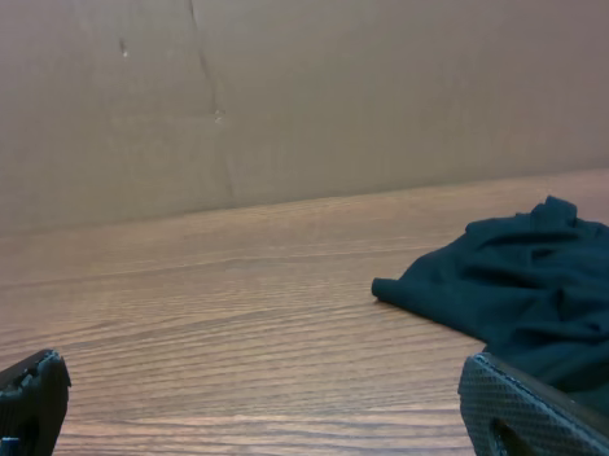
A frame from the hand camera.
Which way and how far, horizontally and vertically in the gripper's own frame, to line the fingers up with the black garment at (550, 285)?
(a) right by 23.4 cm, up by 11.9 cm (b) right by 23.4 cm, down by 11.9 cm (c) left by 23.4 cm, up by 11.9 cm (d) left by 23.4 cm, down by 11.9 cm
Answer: (b) right by 23.4 cm, down by 11.9 cm
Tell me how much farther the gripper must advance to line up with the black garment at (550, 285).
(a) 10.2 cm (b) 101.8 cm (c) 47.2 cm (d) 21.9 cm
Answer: (d) 21.9 cm
